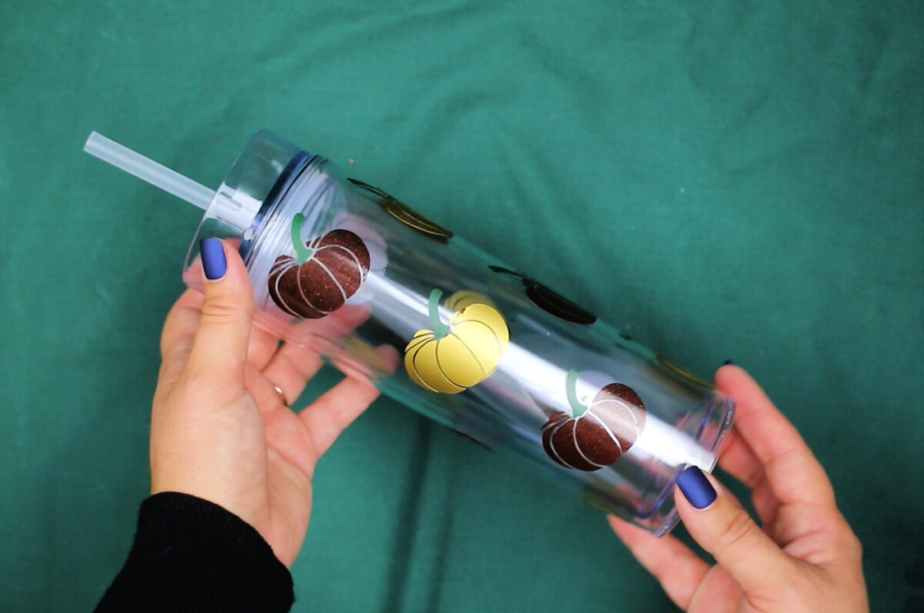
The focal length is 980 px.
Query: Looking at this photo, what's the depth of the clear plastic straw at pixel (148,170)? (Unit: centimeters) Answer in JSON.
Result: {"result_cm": 34.4}
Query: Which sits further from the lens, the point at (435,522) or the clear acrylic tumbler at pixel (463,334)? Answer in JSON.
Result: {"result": "point at (435,522)"}
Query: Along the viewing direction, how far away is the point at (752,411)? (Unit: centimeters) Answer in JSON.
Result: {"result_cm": 38.9}
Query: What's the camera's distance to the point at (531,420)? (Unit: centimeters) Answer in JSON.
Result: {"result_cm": 36.3}
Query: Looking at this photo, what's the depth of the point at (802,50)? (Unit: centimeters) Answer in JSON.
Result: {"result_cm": 43.3}
